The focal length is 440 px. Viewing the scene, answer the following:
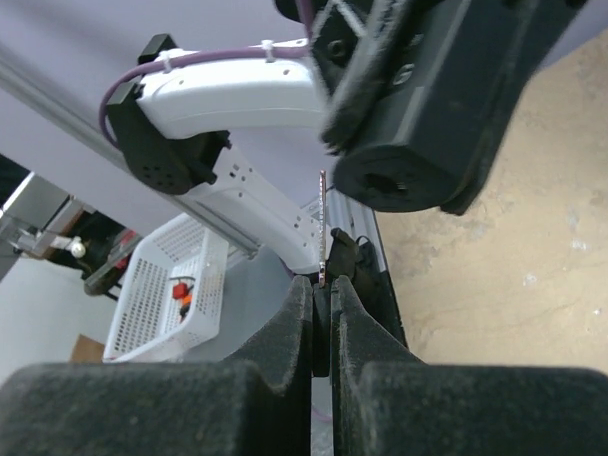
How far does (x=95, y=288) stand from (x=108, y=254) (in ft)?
0.545

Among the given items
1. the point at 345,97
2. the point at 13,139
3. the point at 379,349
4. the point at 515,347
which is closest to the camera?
the point at 379,349

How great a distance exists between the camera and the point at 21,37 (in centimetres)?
67.2

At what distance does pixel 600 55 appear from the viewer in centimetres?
62.3

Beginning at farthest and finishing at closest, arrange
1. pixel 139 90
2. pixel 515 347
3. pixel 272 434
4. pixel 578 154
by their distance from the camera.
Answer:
pixel 578 154 → pixel 515 347 → pixel 139 90 → pixel 272 434

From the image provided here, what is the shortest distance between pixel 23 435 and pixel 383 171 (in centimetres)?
9.3

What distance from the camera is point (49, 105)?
72.0 centimetres

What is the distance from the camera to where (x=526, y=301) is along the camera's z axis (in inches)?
19.89

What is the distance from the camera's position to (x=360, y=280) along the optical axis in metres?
0.633

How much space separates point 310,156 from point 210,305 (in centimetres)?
35.7

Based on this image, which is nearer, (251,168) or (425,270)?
(251,168)

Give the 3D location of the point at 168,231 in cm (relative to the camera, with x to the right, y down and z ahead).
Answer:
(-32.8, 0.9, 107.8)

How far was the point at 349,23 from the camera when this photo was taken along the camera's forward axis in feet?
0.563

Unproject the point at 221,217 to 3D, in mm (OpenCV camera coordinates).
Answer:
(-173, -22, 933)

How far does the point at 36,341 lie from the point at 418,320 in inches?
108.56

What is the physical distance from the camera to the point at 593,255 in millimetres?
479

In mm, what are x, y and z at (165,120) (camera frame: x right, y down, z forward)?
(-117, -91, 377)

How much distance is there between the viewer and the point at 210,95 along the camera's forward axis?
1.130 ft

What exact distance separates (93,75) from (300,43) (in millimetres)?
524

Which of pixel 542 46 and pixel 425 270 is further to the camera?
pixel 425 270

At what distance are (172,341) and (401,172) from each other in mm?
808

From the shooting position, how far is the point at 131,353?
84.0 cm
